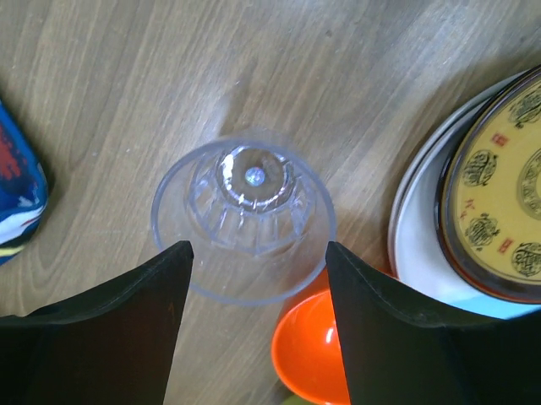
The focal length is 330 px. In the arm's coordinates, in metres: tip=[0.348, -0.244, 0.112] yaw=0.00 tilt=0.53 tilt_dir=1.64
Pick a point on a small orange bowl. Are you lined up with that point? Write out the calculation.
Small orange bowl: at (305, 349)
Spot straight below the gripper: (268, 188)
Gap right in the picture ≈ 0.029 m
Gap up in the picture ≈ -0.117 m
Picture right, in the arm's axes = (cos(yaw), sin(yaw)) = (cos(0.00), sin(0.00)) = (1.000, 0.000)
Picture up, in the arm's axes = (-sin(yaw), cos(yaw)) = (0.000, 1.000)
Move = gap right * picture right + gap up * picture up = 0.029 * (1.000, 0.000) + (-0.117) * (0.000, 1.000) = (0.029, -0.117) m
New position = tip + move = (0.348, -0.244) + (0.029, -0.117) = (0.377, -0.361) m
Distance to move = sqrt(0.029^2 + (-0.117)^2) = 0.121 m
Lined up (within 0.02 m)? 0.121 >= 0.02, so no
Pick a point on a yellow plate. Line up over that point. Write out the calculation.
Yellow plate: at (491, 200)
Spot straight below the gripper: (268, 188)
Gap right in the picture ≈ 0.139 m
Gap up in the picture ≈ 0.003 m
Picture right, in the arm's axes = (cos(yaw), sin(yaw)) = (cos(0.00), sin(0.00)) = (1.000, 0.000)
Picture up, in the arm's axes = (-sin(yaw), cos(yaw)) = (0.000, 1.000)
Move = gap right * picture right + gap up * picture up = 0.139 * (1.000, 0.000) + 0.003 * (0.000, 1.000) = (0.139, 0.003) m
New position = tip + move = (0.348, -0.244) + (0.139, 0.003) = (0.487, -0.241) m
Distance to move = sqrt(0.139^2 + 0.003^2) = 0.139 m
Lined up already (within 0.02 m)? 0.139 >= 0.02, so no
